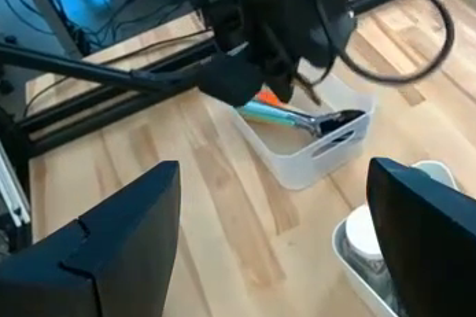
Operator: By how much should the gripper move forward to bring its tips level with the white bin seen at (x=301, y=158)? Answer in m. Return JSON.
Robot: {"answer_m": 0.35}
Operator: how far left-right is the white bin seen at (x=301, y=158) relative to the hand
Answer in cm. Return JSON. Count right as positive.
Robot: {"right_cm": 5}
